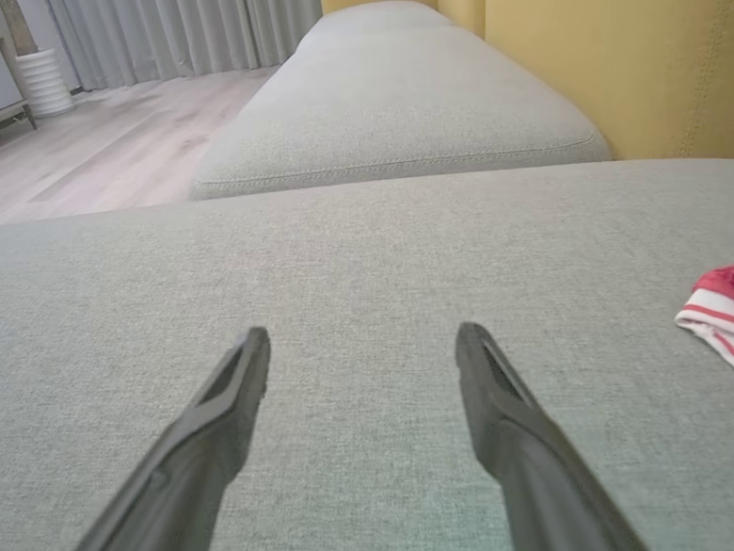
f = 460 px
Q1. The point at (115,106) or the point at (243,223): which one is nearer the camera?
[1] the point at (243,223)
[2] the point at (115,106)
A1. 1

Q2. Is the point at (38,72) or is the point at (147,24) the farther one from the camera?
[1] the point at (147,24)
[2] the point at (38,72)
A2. 1

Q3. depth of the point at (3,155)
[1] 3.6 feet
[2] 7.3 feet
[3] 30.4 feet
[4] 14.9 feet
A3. 2

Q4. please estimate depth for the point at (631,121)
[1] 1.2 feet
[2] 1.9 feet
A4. 2

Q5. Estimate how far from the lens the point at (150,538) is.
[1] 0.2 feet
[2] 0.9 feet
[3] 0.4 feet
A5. 1

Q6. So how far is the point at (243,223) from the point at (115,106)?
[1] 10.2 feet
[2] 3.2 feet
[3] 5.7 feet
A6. 1

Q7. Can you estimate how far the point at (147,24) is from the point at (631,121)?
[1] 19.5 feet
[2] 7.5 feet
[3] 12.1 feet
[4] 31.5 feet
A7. 3

